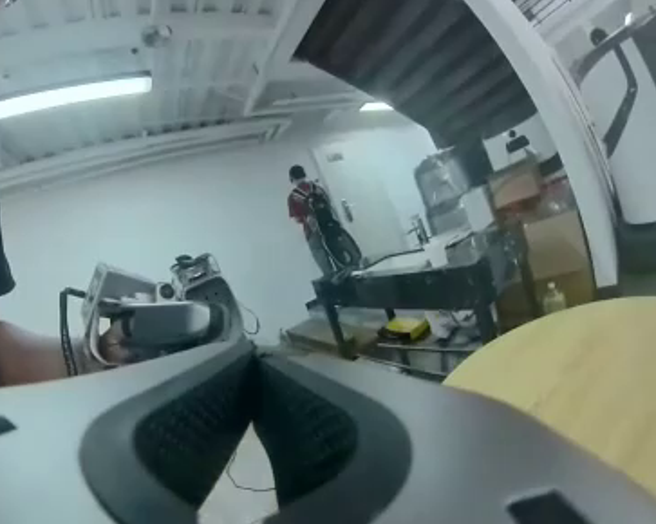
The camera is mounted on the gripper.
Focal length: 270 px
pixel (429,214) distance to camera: 249 centimeters
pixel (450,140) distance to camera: 305 centimeters
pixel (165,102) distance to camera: 204 centimeters
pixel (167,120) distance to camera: 231 centimeters
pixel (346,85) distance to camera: 311 centimeters
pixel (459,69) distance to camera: 215 centimeters
